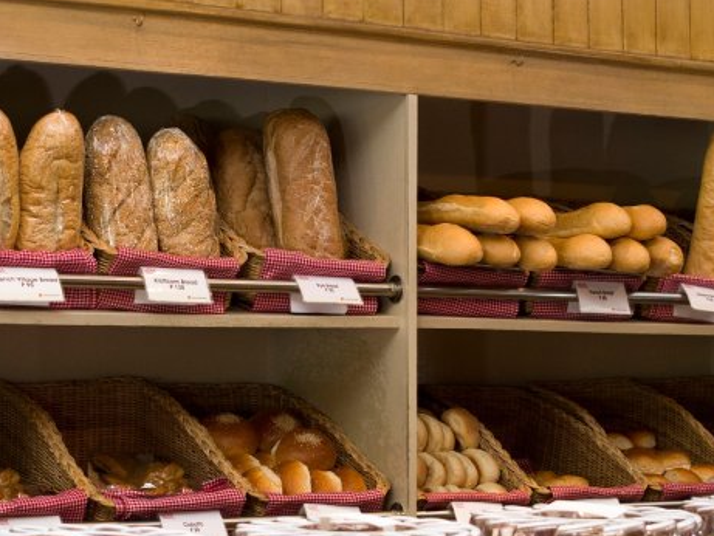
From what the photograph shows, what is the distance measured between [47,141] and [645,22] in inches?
54.6

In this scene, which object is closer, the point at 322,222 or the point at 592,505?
the point at 592,505

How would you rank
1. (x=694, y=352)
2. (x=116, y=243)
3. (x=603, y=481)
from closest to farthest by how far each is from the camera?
1. (x=116, y=243)
2. (x=603, y=481)
3. (x=694, y=352)

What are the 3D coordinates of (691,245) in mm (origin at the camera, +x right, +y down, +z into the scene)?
(780, -51, 3552)

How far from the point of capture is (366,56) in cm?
299

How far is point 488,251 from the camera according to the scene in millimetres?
3114

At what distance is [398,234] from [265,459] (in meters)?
0.53

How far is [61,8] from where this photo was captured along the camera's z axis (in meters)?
2.69

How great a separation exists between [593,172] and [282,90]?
1054mm

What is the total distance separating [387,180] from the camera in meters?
3.09

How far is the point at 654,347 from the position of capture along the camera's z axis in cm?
399

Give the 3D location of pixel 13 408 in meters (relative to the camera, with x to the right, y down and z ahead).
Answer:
(-0.69, 0.28, 2.98)

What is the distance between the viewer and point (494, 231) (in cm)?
316

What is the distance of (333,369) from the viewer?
10.5 feet

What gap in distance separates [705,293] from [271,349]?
98 cm

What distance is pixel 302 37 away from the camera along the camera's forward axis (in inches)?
115

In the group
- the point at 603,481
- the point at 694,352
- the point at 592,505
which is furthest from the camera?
the point at 694,352

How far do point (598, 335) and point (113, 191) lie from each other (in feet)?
5.11

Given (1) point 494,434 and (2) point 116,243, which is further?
(1) point 494,434

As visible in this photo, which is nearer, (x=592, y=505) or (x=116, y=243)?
(x=592, y=505)

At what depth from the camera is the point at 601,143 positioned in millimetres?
3888

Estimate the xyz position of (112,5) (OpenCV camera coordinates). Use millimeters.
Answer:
(-446, -478, 2727)

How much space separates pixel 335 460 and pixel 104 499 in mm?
594
